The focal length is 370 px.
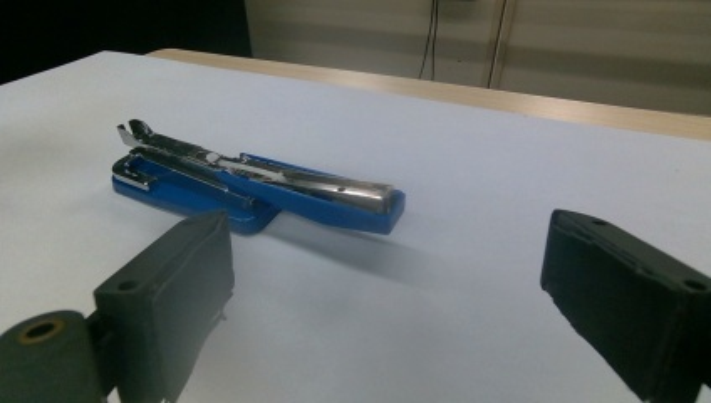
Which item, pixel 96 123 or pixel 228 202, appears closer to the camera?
pixel 228 202

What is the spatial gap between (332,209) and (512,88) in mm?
1374

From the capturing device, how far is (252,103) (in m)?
0.371

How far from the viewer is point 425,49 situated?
1.356 meters

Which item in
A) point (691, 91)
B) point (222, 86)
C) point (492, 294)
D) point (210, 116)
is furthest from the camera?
point (691, 91)

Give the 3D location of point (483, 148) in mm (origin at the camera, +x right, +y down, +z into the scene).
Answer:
(100, -41, 284)

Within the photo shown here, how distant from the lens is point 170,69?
0.464 metres

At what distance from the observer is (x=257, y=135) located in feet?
1.045

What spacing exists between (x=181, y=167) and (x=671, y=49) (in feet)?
4.749

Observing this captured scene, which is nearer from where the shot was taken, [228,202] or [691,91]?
[228,202]

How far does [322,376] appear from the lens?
15.2 cm

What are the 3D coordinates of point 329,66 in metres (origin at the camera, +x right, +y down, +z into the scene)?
(-0.108, -0.567, 1.538)

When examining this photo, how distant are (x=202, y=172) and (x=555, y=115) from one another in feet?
1.111

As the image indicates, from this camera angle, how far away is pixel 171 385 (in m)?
0.067

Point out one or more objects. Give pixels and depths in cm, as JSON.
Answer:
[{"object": "stapler", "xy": [250, 180], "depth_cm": 21.0}]

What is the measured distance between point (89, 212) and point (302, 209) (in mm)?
157

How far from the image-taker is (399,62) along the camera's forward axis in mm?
1416

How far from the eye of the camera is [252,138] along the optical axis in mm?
314
